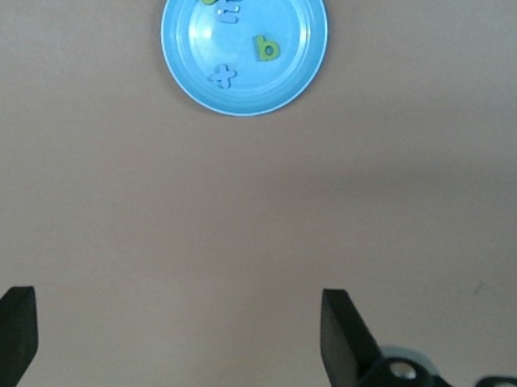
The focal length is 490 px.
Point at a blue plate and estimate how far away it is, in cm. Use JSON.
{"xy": [292, 5], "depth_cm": 59.0}
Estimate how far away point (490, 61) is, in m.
0.598
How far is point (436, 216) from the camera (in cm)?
63.0
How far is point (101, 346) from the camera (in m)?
0.677
